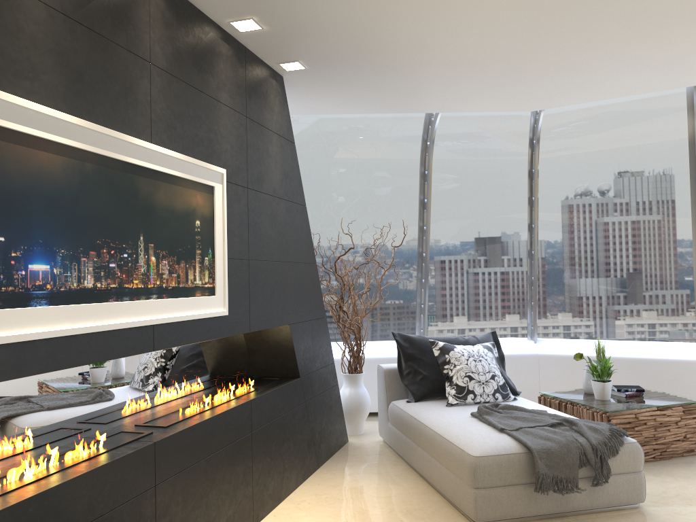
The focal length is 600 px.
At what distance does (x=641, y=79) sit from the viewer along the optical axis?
448 centimetres

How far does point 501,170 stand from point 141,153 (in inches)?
183

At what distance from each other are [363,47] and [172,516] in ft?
9.30

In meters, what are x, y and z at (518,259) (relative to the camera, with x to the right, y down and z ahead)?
(1.91, -0.02, 6.75)

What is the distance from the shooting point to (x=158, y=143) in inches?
109

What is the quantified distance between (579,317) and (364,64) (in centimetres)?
410

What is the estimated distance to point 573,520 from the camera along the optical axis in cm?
358

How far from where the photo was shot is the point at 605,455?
364 cm

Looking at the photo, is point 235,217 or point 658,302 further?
point 658,302

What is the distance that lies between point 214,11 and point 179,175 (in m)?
0.96

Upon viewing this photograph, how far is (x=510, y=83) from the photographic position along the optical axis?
4495 mm

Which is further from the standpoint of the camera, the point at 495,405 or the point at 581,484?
the point at 495,405

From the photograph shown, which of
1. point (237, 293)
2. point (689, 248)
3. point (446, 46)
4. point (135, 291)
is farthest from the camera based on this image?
point (689, 248)

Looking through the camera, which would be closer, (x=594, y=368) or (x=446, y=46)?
(x=446, y=46)

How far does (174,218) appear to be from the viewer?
287cm

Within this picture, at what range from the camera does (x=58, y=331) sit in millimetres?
2121

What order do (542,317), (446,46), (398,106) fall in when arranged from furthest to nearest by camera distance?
(542,317), (398,106), (446,46)

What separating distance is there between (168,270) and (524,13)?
2340mm

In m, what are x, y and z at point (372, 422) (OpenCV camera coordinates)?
(0.25, 1.65, 6.17)

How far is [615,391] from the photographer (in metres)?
5.18

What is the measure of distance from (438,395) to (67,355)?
338cm

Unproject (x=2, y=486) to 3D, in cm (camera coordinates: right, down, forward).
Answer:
(-121, 79, 212)

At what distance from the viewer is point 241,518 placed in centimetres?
344
